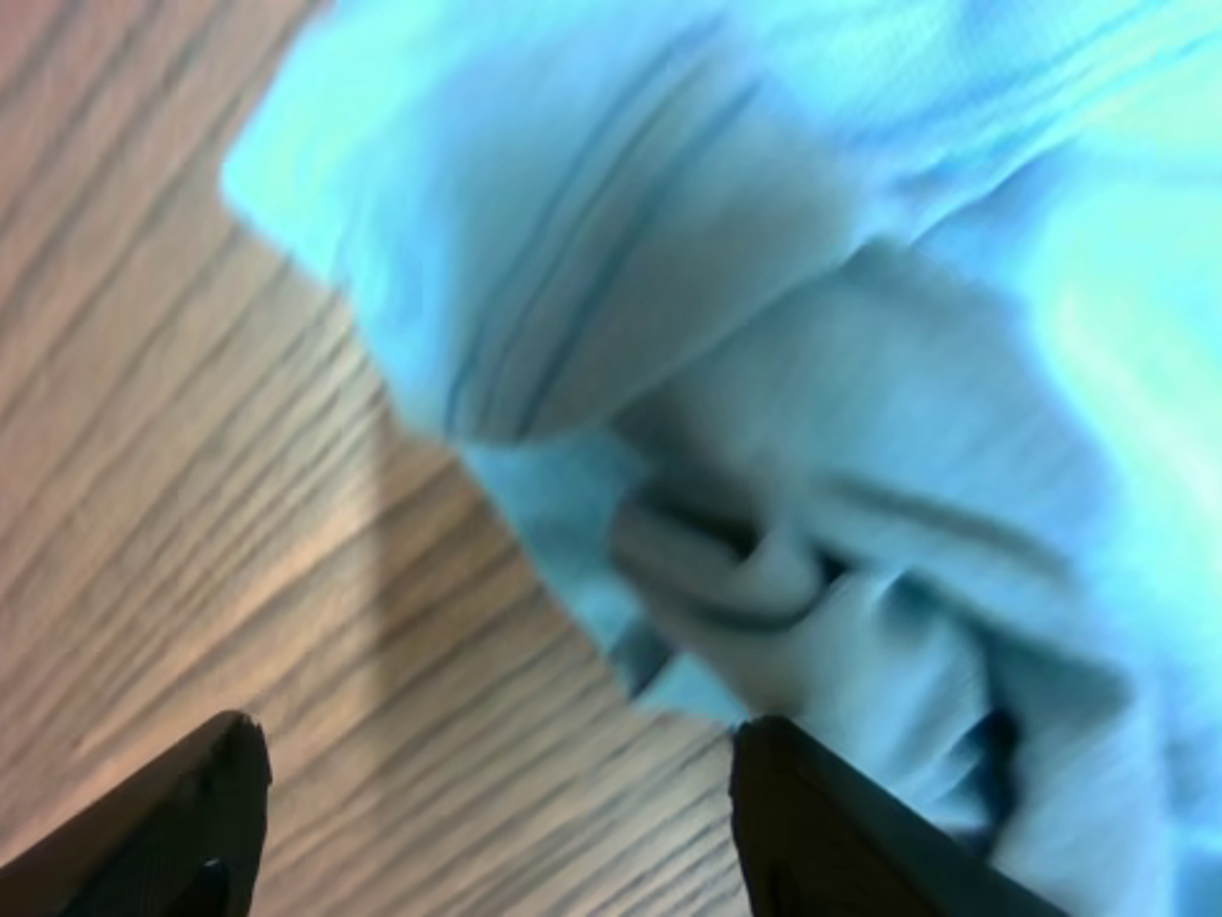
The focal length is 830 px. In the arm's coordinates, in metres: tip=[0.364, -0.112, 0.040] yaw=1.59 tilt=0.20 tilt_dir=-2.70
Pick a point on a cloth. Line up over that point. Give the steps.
Cloth: pixel (828, 278)
Where the gripper would land: (521, 589)
Gap right in the image ≈ 0.045 m
Gap up in the image ≈ 0.052 m
Image right, in the arm's axes = (cos(yaw), sin(yaw)) = (cos(1.59), sin(1.59)) = (-0.019, 1.000)
Image up, in the arm's axes = (-sin(yaw), cos(yaw)) = (-1.000, -0.019)
Move = gap right × image right + gap up × image up = 0.045 × (-0.019, 1.000) + 0.052 × (-1.000, -0.019) = (-0.053, 0.044) m
Goal = tip + move = (0.364, -0.112) + (-0.053, 0.044) = (0.311, -0.068) m
Distance to move = √((-0.053)² + 0.044²) = 0.069 m
Already lined up (within 0.02 m)? 0.069 ≥ 0.02, so no
